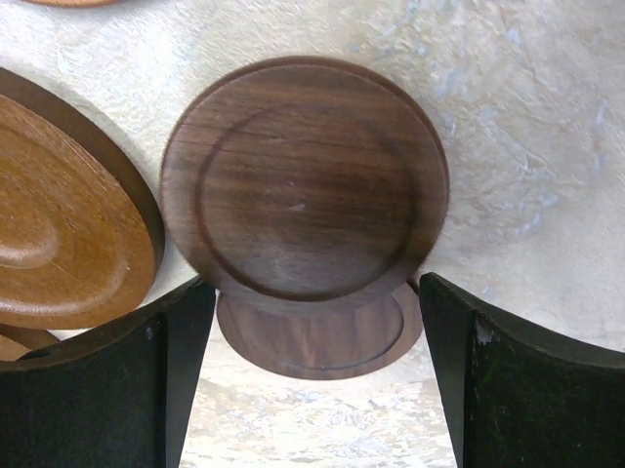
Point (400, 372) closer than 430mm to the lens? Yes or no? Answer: Yes
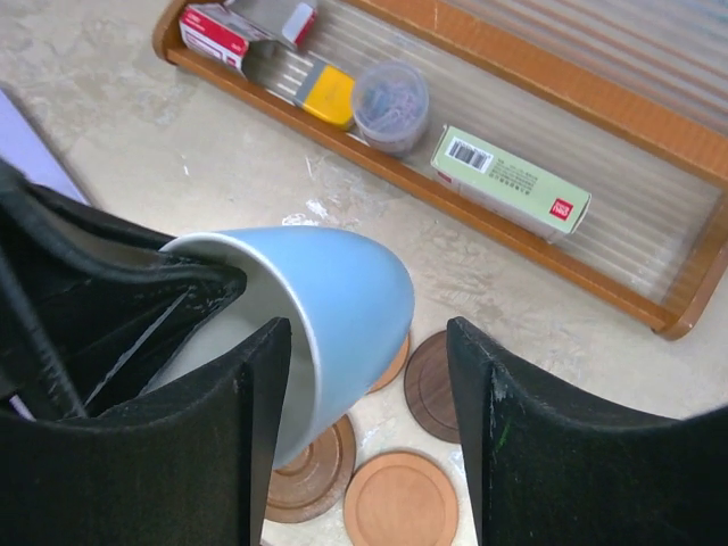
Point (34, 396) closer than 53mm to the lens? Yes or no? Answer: No
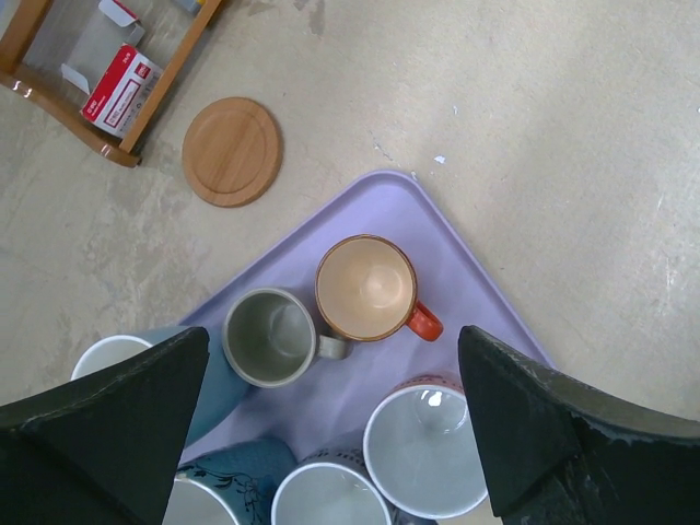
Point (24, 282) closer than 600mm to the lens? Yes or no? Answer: Yes
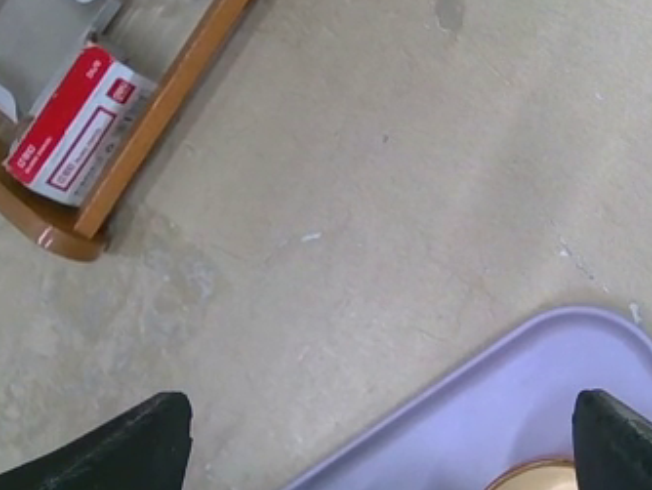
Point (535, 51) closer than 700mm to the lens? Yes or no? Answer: Yes
